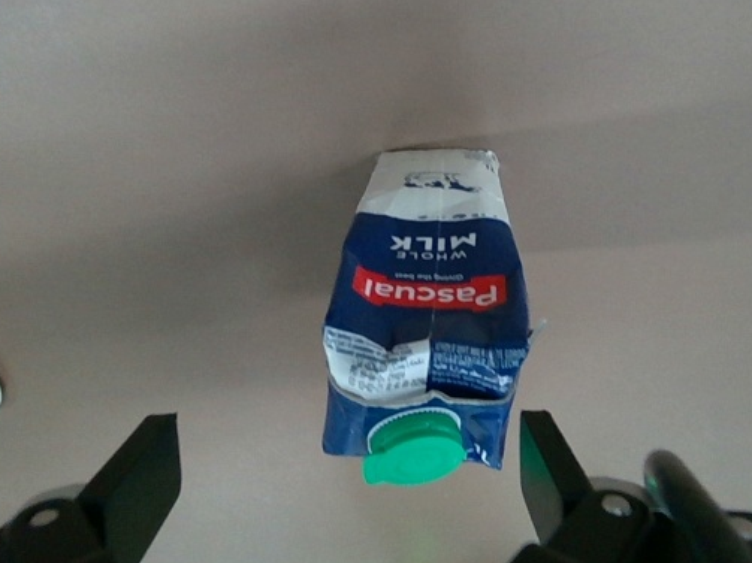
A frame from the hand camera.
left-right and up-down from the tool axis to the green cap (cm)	right 2.1 / down 2.0
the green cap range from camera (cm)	18.8
